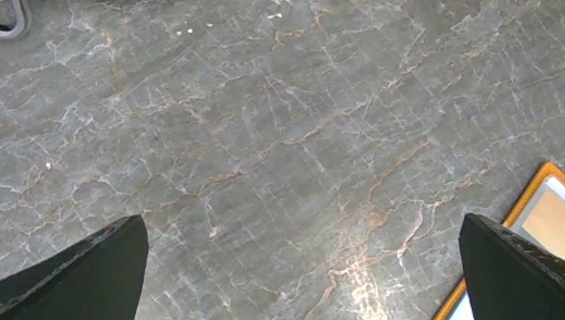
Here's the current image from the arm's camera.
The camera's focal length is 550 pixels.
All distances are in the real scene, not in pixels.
Q1. How far is the spot at (x=469, y=47) to the spot at (x=384, y=318)?
A1. 0.202 metres

Q2. The spot at (x=158, y=134) from the spot at (x=424, y=208), distance?
A2. 0.182 metres

Q3. Roughly how far is the spot at (x=164, y=68) from the spot at (x=255, y=64) in the actual scene?
A3. 0.058 metres

Q4. How far away from the viewer does the spot at (x=255, y=64) sit?
A4. 0.363 metres

Q5. Camera distance of the spot at (x=384, y=318)?
A5. 0.351 metres

Q6. Is the spot at (x=184, y=292) more in the foreground than the spot at (x=469, y=47)? Reply YES or NO.
A6. YES

Q7. Give me the range from the camera to the spot at (x=164, y=68).
A7. 0.354 metres

Q8. Is the spot at (x=424, y=208) nearer than 0.2 metres to the camera or not? Reply YES or NO.
A8. NO

